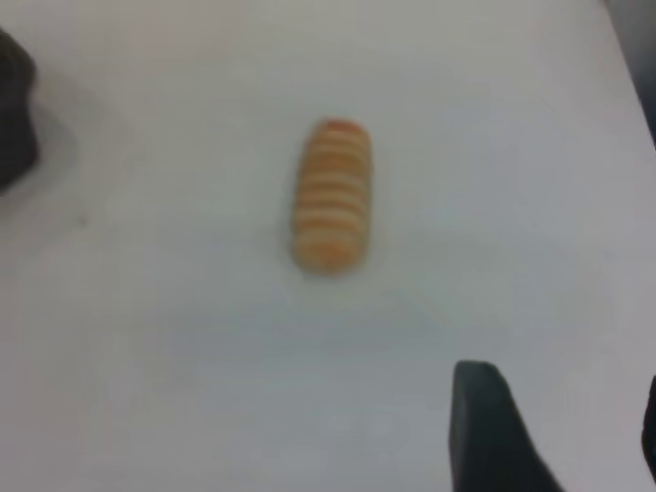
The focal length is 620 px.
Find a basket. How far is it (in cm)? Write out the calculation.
Location: (15, 114)
Edge pixels: (18, 44), (18, 178)
Size in the image = 178 − 44 = 134 px
True size ≈ 11.3 cm
Depth = focal length × true size / size in the image = 620 × 11.3 / 134 = 52.3 cm
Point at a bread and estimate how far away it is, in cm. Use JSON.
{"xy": [330, 198], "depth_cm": 50.0}
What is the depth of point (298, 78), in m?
0.63
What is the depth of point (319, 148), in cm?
52.7
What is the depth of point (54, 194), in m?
0.55
